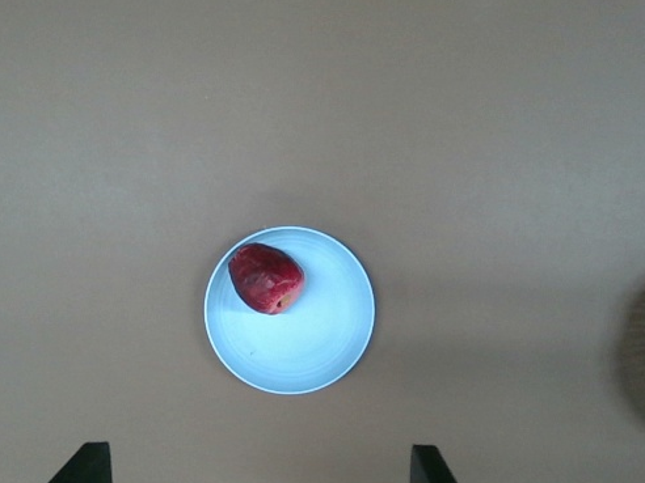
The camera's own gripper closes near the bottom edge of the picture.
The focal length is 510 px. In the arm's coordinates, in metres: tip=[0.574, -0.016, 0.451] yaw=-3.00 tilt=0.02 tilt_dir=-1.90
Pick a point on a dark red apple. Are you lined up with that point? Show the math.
Dark red apple: at (266, 276)
Spot straight below the gripper: (280, 314)
Offset right in the image ~ -0.013 m
Offset up in the image ~ 0.043 m
Image right, in the arm's axes = (cos(yaw), sin(yaw)) = (cos(-3.00), sin(-3.00)) = (-0.990, -0.141)
Image up, in the arm's axes = (-sin(yaw), cos(yaw)) = (0.141, -0.990)
Move = offset right * image right + offset up * image up = -0.013 * (-0.990, -0.141) + 0.043 * (0.141, -0.990) = (0.019, -0.041) m
New position = tip + move = (0.574, -0.016) + (0.019, -0.041) = (0.593, -0.057) m
Distance to move = sqrt(0.019**2 + (-0.041)**2) = 0.045 m
Lined up (within 0.02 m)? 0.045 >= 0.02, so no
